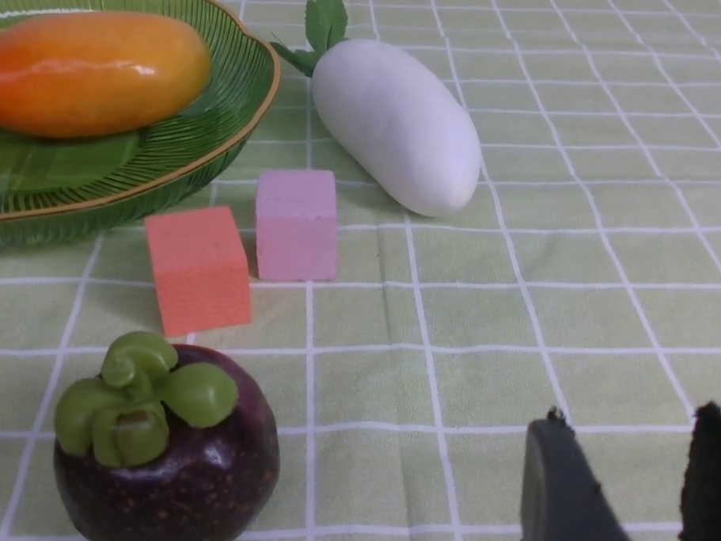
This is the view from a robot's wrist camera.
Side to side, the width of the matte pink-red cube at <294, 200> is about 3.4 centimetres.
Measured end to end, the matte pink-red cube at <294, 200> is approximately 4.8 centimetres.
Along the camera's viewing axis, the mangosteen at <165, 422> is 19.1 centimetres out.
